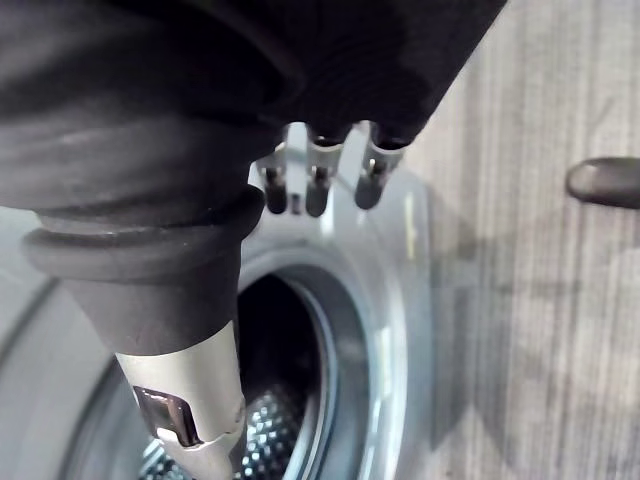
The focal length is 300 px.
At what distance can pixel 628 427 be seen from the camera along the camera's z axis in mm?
459

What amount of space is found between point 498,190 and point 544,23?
280 millimetres

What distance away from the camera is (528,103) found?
517 millimetres

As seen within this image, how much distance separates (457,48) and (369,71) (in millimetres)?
22

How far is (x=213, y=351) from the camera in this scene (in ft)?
0.236

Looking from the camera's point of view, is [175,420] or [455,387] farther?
[455,387]

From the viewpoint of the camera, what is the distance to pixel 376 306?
37.4 cm

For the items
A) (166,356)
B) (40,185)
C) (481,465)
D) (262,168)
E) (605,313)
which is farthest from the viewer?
(481,465)

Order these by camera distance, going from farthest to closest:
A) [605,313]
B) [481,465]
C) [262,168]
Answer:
[481,465] > [605,313] > [262,168]

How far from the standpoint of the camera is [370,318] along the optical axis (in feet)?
1.228

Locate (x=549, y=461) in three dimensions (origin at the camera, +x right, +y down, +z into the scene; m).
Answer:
(0.423, 0.372, 0.526)

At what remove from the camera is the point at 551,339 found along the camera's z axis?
517 mm

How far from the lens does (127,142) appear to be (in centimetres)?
4.4

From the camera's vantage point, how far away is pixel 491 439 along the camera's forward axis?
1.912ft

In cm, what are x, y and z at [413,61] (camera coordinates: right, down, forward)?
(2.4, -4.4, 7.0)

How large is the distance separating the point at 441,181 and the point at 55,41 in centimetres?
65.1

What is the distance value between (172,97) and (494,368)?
689 millimetres

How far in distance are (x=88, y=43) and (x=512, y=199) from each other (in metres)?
0.639

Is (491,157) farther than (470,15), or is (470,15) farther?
(491,157)

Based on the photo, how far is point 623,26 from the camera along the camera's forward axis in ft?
1.426

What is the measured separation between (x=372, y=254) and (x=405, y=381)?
0.188m

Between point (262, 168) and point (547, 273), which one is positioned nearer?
point (262, 168)

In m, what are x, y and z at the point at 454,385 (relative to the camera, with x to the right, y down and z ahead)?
(0.265, 0.246, 0.557)
